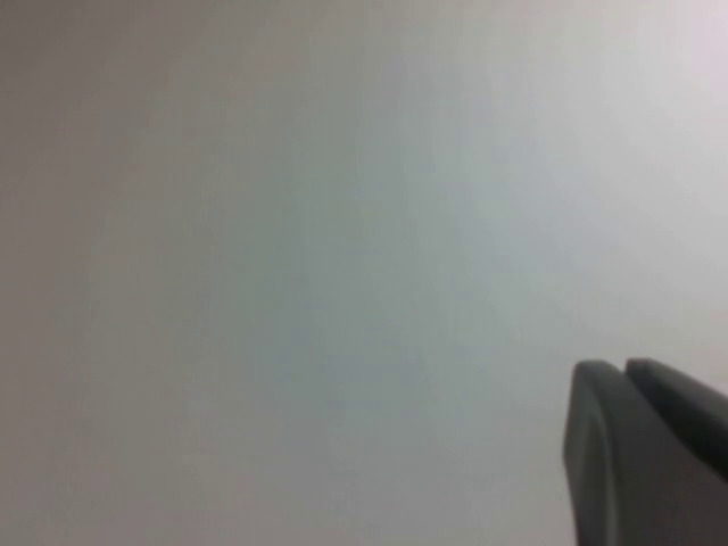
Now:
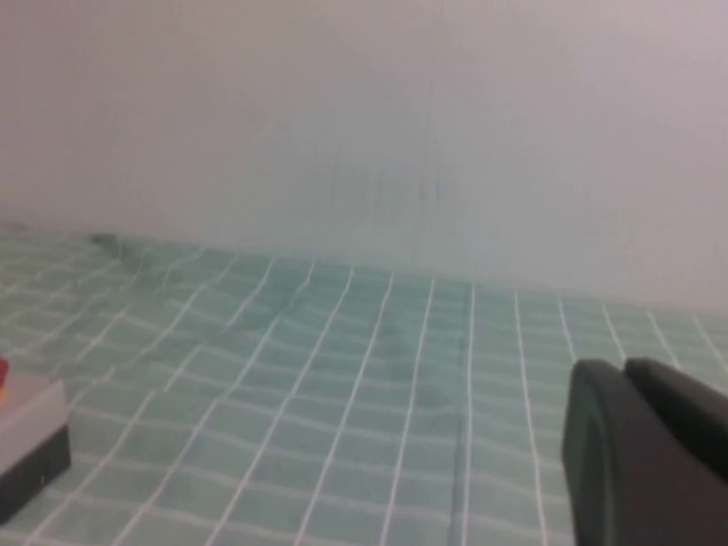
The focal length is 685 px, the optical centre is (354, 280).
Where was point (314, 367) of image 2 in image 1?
out of view
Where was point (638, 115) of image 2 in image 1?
hidden
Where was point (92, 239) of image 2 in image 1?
out of view
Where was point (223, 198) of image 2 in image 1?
out of view
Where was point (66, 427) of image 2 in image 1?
out of view
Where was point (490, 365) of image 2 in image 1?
out of view
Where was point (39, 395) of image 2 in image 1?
out of view
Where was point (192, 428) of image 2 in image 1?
out of view
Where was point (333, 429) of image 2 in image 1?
out of view
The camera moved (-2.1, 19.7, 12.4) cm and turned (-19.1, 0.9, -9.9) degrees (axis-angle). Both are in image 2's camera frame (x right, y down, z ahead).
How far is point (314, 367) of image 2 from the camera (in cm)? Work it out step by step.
In image 1: out of view, so can't triangulate
Depth by eye ~ 60.0 cm
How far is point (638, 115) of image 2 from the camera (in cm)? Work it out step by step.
In image 1: hidden, so can't triangulate
Depth by eye ~ 70.6 cm
